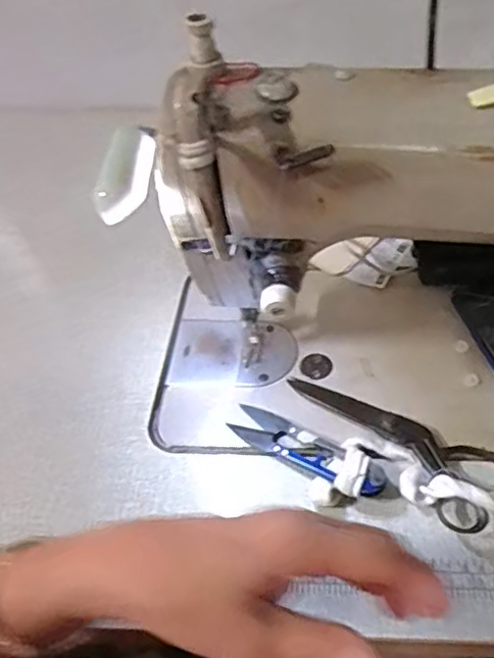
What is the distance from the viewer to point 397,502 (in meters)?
0.39

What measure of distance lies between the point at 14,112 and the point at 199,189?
0.55m

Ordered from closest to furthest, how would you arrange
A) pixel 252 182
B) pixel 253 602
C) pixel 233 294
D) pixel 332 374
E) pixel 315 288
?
pixel 253 602
pixel 252 182
pixel 233 294
pixel 332 374
pixel 315 288

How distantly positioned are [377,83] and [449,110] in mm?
41

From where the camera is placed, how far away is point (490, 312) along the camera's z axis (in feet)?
1.54

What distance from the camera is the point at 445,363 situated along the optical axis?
0.45m

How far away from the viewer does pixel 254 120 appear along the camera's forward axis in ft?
1.00

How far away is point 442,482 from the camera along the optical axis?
0.37m

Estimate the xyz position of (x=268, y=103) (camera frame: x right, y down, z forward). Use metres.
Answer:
(0.013, -0.112, 0.307)

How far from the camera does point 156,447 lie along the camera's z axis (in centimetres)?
44.8

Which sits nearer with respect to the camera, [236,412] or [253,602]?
[253,602]

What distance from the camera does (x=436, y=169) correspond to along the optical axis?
29.0cm

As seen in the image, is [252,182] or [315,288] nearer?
[252,182]

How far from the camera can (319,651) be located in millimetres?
238

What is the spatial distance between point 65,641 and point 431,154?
0.28m

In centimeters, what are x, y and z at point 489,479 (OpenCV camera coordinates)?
(16.2, 10.1, 38.9)

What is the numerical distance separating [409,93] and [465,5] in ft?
1.12

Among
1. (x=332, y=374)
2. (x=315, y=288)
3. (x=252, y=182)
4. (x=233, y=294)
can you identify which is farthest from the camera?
(x=315, y=288)

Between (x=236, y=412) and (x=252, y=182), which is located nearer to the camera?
(x=252, y=182)

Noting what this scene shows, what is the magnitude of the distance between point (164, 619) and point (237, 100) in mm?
239

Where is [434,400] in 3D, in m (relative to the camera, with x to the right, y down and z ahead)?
(0.137, 0.052, 0.432)

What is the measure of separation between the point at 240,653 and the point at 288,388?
24.1 cm

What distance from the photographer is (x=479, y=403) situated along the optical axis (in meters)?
0.43
